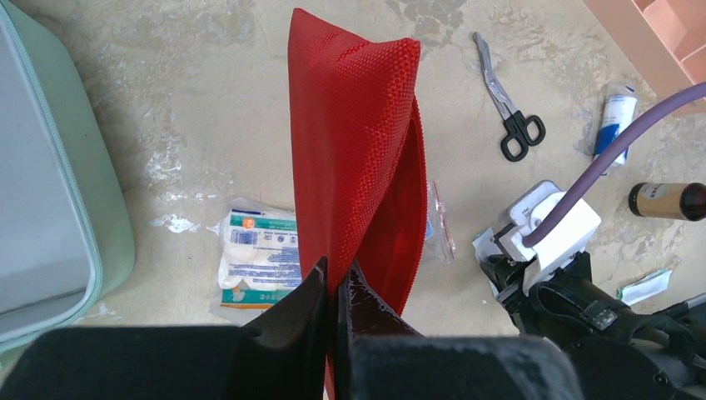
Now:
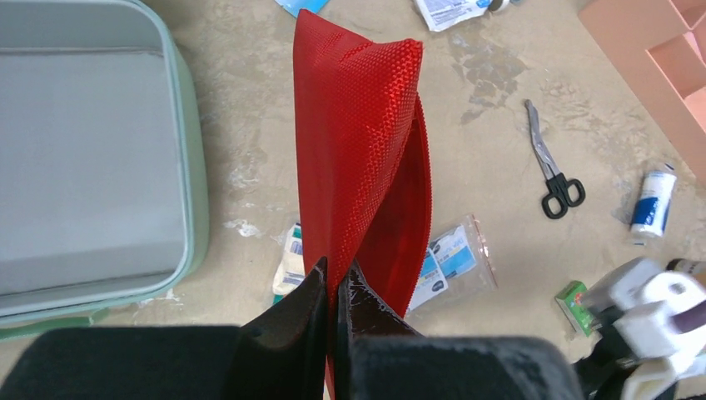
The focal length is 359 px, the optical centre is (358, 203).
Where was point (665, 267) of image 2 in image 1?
[628, 194]
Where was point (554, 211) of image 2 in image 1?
[514, 153]
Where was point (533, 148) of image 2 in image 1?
[486, 87]
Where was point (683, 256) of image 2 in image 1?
[646, 179]
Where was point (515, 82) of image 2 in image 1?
[460, 13]
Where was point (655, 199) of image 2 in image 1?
[616, 126]
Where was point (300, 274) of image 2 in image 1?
[247, 265]
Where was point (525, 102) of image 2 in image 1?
[473, 35]
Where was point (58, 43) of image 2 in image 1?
out of view
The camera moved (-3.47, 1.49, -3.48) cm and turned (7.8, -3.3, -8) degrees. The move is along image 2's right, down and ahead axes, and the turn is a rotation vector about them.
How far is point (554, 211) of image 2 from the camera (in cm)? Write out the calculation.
Match in image 1: (514, 153)
Lens distortion: small
With the camera's turn undone = (514, 153) rotated by (-7.8, 3.3, 8) degrees = (540, 225)
Parallax in x = 540 - 554 = -14 px
Pixels from centre = 540 - 358 = 182 px
Depth = (focal length · move right - pixels from centre · move ahead) / parallax = (359 · (-3.47) - 182 · (-3.48)) / (-14) = (-1245.73 - (-633.36)) / (-14) = -612.37 / (-14) = 43.7 cm
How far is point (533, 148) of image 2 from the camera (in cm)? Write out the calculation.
Match in image 1: (486, 87)
Lens distortion: small
With the camera's turn undone = (486, 87) rotated by (-7.8, 3.3, 8) degrees = (517, 157)
Parallax in x = 517 - 533 = -16 px
Pixels from centre = 517 - 358 = 159 px
Depth = (focal length · move right - pixels from centre · move ahead) / parallax = (359 · (-3.47) - 159 · (-3.48)) / (-16) = (-1245.73 - (-553.32)) / (-16) = -692.41 / (-16) = 43.3 cm
